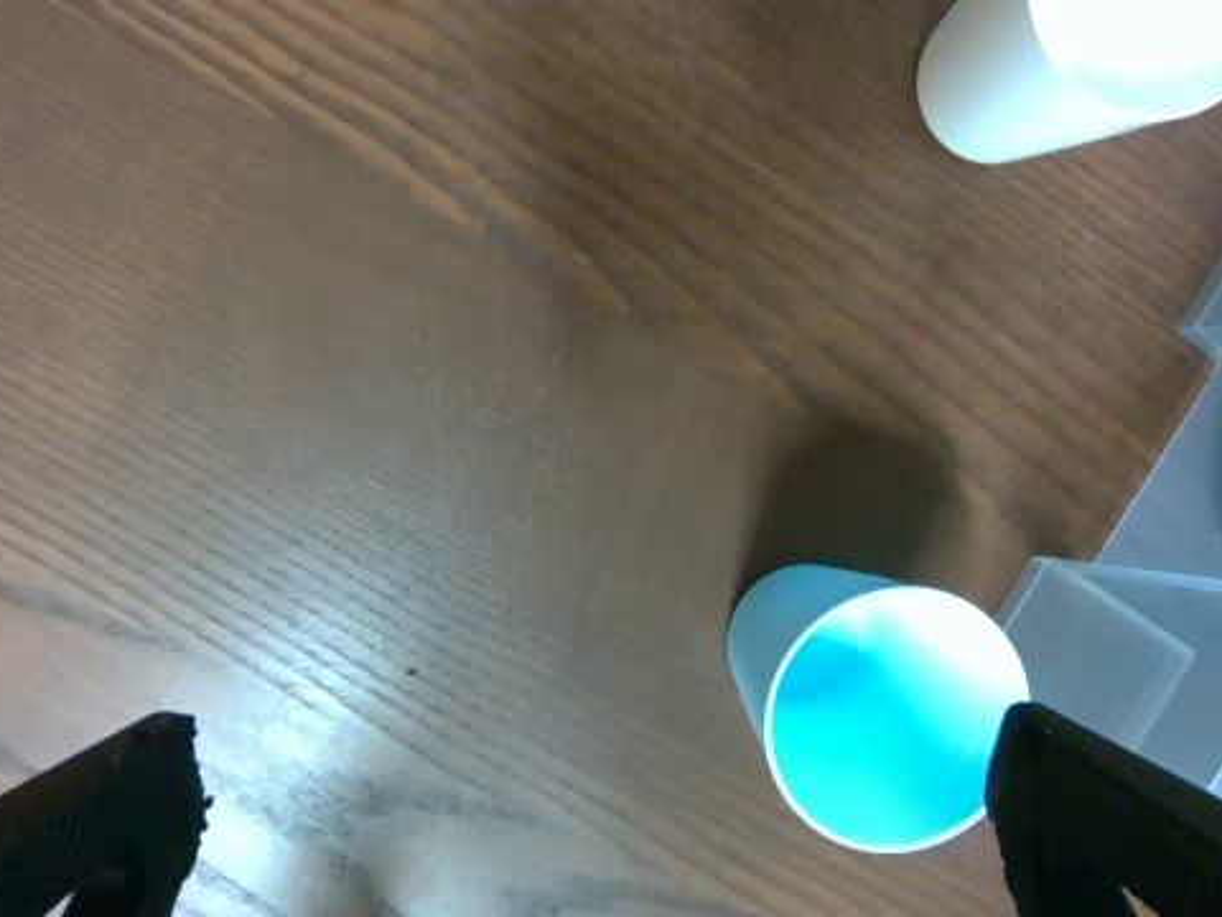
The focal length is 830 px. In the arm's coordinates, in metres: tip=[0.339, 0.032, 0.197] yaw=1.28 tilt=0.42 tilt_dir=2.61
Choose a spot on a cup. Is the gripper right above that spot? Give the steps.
Cup: at (1050, 75)
Going straight down, the gripper lands at: (514, 523)
Gap right in the picture ≈ 0.141 m
Gap up in the picture ≈ 0.133 m
Picture right, in the arm's axes = (cos(yaw), sin(yaw)) = (cos(1.28), sin(1.28)) = (0.287, 0.958)
Picture up, in the arm's axes = (-sin(yaw), cos(yaw)) = (-0.958, 0.287)
Move = gap right × picture right + gap up × picture up = 0.141 × (0.287, 0.958) + 0.133 × (-0.958, 0.287) = (-0.087, 0.173) m
Target = tip + move = (0.339, 0.032) + (-0.087, 0.173) = (0.252, 0.205) m
Length of the move = √((-0.087)² + 0.173²) = 0.194 m
Lined up (within 0.02 m)? 0.194 ≥ 0.02, so no
